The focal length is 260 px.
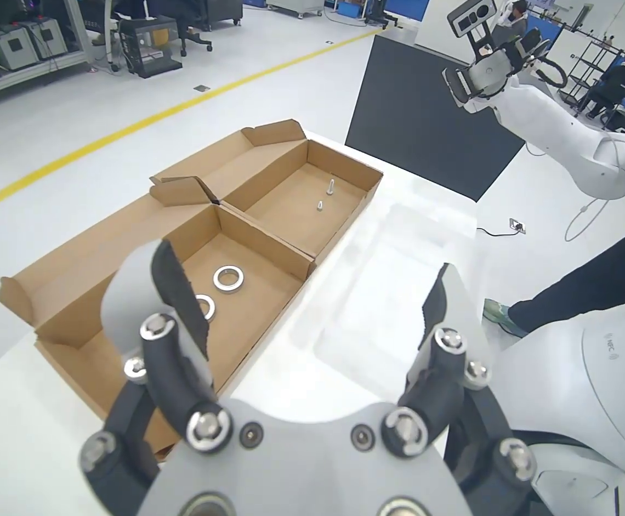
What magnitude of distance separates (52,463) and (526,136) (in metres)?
0.931

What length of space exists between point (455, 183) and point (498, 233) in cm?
88.3

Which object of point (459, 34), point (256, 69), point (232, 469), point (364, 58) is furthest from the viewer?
point (364, 58)

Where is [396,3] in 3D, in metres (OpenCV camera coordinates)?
(1.753, -5.319, 5.094)

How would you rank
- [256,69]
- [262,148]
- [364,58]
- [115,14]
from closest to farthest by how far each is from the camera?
[262,148] < [115,14] < [256,69] < [364,58]

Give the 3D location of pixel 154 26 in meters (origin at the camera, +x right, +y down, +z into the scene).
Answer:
(-1.415, -2.077, 2.135)

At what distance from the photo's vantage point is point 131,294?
0.080 m

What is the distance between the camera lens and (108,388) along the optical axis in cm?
31.6

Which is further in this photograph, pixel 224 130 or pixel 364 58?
pixel 364 58

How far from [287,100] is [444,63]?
6.288 feet

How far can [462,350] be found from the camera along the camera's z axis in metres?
0.080

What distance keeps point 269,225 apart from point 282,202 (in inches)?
2.99

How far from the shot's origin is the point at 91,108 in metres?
1.865

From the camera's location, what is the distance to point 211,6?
3.142 metres

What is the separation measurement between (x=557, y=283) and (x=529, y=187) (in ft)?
5.652

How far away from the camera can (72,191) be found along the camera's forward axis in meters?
1.377

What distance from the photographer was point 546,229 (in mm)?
2007

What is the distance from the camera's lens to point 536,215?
2.086m

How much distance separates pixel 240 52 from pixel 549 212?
12.160 ft

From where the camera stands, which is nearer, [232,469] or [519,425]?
[232,469]

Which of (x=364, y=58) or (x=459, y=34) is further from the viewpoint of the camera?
(x=364, y=58)

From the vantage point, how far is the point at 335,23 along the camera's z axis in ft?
15.919

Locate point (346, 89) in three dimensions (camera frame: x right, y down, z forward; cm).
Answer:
(39.4, -196.6, 297.8)
